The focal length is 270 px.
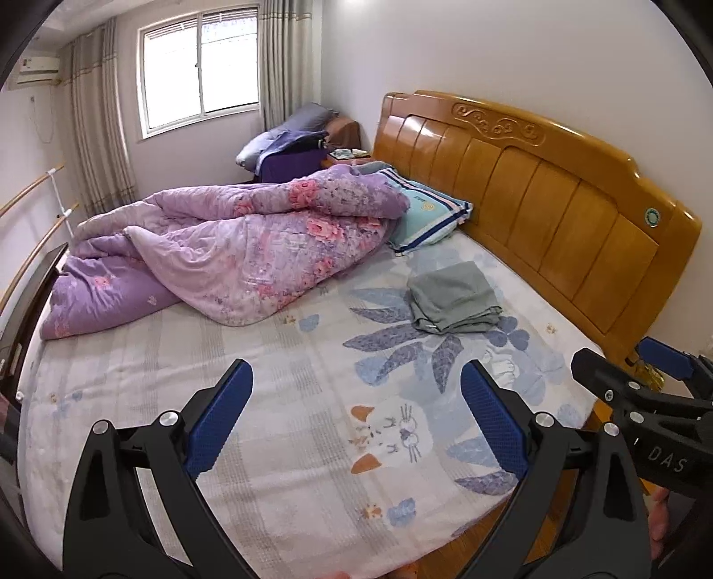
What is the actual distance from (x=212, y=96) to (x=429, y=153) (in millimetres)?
2552

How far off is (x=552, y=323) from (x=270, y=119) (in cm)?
297.6

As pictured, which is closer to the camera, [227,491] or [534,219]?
[227,491]

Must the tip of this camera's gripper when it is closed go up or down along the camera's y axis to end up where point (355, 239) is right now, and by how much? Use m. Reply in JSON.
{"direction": "up", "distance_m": 0.191}

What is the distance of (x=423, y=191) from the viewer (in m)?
1.209

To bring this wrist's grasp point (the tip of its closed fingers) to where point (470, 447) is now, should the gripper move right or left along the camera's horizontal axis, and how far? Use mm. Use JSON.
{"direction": "right", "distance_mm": 250}

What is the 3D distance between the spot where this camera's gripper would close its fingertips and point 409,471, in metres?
0.484

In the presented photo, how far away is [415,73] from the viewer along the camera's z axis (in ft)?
4.032

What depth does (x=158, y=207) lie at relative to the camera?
1.095m

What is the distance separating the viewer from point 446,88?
1.084 m

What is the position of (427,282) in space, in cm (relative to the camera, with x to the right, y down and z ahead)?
(21.7, -1.7, 82.1)

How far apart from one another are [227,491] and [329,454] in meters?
0.235

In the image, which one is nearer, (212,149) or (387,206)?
(387,206)

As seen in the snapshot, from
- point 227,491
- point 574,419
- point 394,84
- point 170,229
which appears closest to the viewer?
point 227,491

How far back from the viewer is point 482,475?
17.10 inches

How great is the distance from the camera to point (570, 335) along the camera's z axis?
685 millimetres

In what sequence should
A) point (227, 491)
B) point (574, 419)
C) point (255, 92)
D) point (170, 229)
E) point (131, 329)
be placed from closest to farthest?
1. point (227, 491)
2. point (574, 419)
3. point (131, 329)
4. point (170, 229)
5. point (255, 92)

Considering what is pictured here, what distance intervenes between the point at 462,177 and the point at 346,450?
1.108 m

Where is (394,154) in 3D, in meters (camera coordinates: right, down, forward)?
(0.222, -0.781, 1.462)

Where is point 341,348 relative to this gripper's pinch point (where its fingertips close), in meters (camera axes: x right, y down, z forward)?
(-0.039, 0.122, 0.571)

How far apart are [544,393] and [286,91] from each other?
10.504 ft

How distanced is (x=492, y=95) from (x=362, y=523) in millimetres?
1487

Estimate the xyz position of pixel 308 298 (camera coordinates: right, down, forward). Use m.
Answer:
(-0.150, 0.033, 0.839)

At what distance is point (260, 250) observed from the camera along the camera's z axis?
819 millimetres

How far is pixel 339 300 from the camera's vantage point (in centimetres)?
83.9

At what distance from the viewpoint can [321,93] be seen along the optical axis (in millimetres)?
2521

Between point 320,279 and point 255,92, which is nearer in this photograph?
point 320,279
